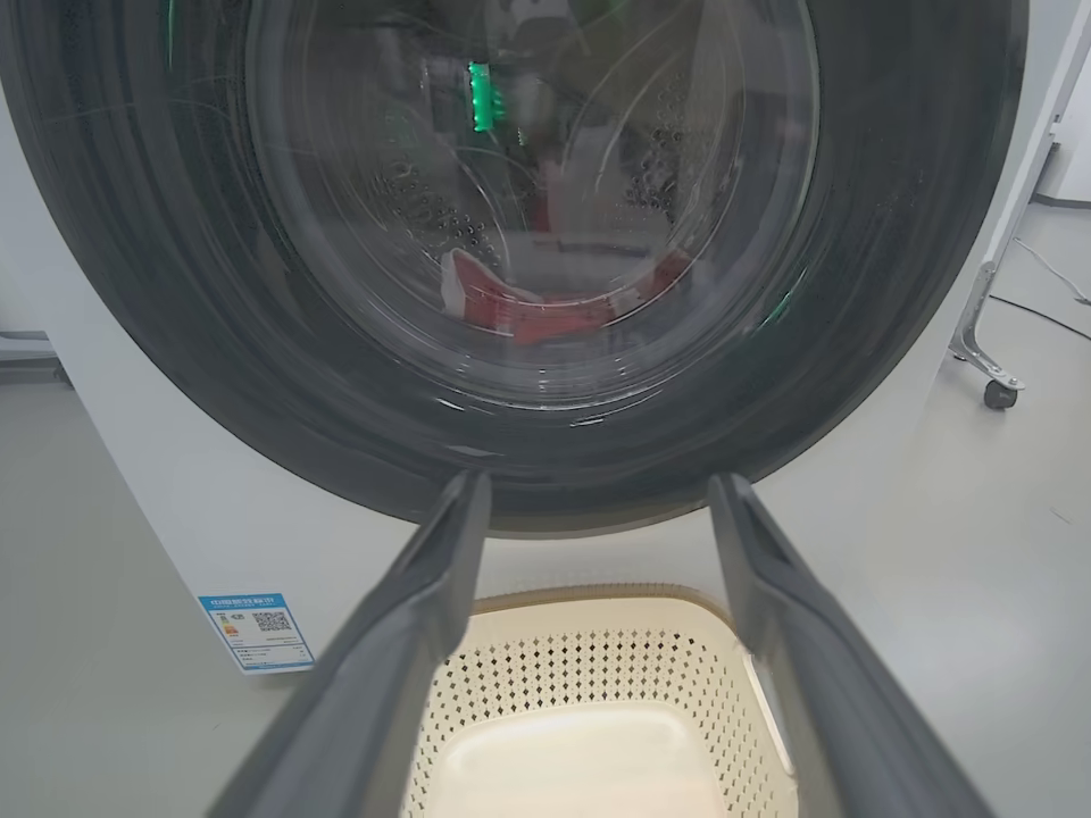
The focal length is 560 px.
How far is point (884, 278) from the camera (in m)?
0.303
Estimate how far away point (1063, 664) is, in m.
0.540
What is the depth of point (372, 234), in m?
0.334
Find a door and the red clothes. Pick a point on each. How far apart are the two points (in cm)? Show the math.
Door: pixel (906, 285), depth ≈ 30.2 cm
Red clothes: pixel (540, 319), depth ≈ 38.9 cm
Offset across the image ≈ 20.9 cm
Depth offset = 38.9 - 30.2 = 8.7 cm
Total distance = √(offset across the image² + depth offset²) = √(20.9² + 8.7²) = 22.6 cm
